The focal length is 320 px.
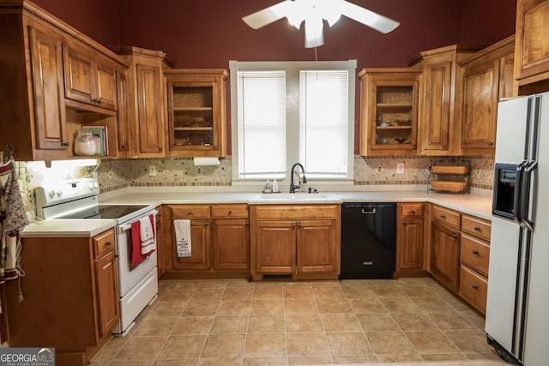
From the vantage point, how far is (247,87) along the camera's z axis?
12.7 feet

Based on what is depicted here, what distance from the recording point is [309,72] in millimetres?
3848

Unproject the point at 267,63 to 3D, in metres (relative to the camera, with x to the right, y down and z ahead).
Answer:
(-0.09, -1.43, 3.82)

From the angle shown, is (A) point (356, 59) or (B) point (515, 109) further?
(A) point (356, 59)

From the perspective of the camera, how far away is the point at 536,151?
1.84 metres

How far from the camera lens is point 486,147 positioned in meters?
2.96

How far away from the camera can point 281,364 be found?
2.10 m

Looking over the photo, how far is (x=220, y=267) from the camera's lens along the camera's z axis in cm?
344

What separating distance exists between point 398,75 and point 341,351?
288cm

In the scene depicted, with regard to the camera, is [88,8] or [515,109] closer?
[515,109]

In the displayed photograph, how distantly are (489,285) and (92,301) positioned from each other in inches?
108

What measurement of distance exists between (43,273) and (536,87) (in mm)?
3623

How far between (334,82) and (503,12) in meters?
1.77

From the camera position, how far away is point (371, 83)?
11.8ft

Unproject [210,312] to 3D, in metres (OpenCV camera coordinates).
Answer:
(-0.57, 1.15, 2.81)

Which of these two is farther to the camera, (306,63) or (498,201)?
(306,63)

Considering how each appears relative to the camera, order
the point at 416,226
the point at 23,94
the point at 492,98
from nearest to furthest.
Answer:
the point at 23,94 → the point at 492,98 → the point at 416,226

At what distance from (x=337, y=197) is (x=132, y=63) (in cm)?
256

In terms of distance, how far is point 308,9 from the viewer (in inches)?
80.1

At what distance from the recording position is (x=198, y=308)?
9.48ft

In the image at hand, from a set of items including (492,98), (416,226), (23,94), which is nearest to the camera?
(23,94)

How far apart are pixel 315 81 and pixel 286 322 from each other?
108 inches

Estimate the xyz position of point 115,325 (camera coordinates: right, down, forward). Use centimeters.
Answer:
(-121, 109, 242)
